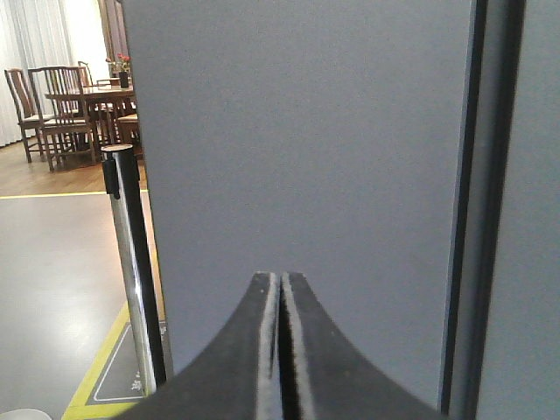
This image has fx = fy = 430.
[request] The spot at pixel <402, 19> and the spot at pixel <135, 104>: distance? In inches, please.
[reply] 12 inches
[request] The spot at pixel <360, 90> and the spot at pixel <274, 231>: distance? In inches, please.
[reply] 8 inches
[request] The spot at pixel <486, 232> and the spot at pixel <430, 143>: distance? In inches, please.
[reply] 5 inches
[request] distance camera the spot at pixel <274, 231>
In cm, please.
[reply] 53 centimeters
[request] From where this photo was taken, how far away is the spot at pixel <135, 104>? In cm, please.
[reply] 51 centimeters
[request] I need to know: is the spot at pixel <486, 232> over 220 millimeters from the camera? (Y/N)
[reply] Y
